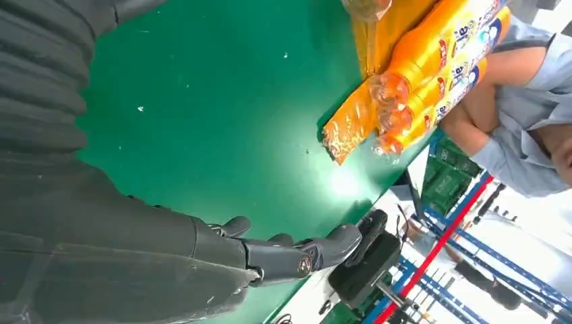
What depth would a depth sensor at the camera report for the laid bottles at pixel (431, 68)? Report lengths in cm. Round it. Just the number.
43

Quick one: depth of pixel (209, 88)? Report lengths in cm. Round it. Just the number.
28

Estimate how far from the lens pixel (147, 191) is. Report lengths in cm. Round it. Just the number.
30

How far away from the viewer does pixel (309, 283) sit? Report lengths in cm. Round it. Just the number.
86

